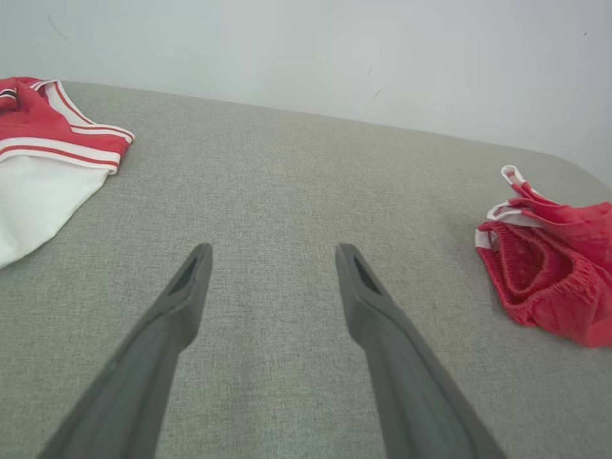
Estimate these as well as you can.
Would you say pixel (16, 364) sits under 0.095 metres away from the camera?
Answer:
no
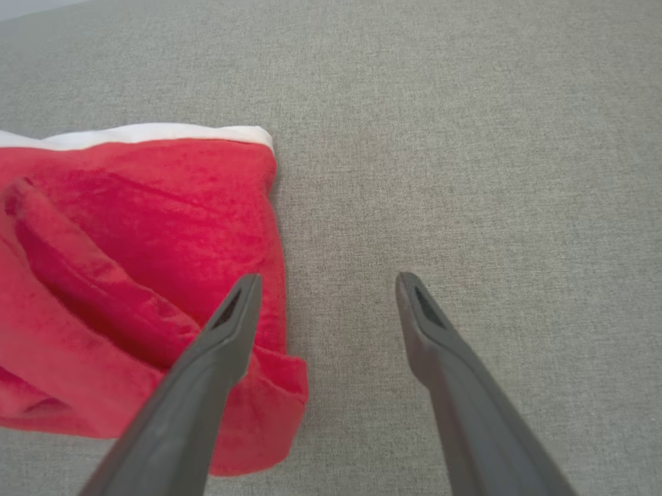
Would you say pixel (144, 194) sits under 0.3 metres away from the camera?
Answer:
yes
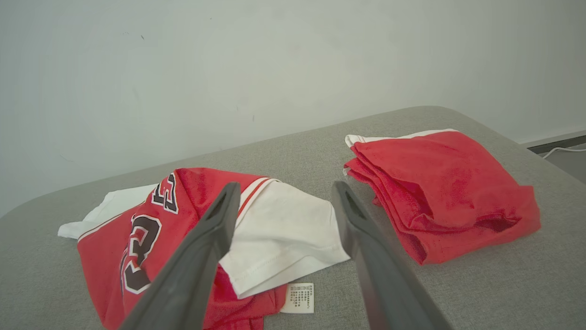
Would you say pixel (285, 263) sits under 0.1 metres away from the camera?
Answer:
no
